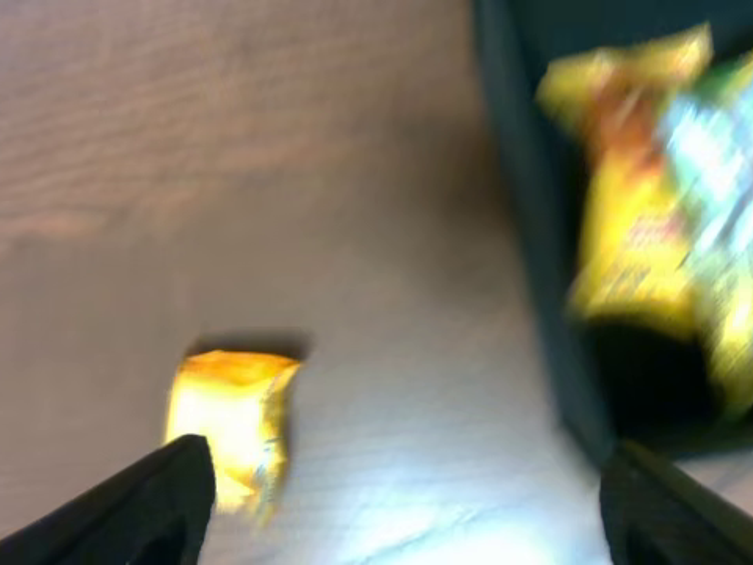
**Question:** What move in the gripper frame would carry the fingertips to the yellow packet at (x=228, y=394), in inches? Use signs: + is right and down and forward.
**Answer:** (-3.1, 2.8, 4.4)

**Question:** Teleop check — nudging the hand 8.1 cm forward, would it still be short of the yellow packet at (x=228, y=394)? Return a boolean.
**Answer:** True

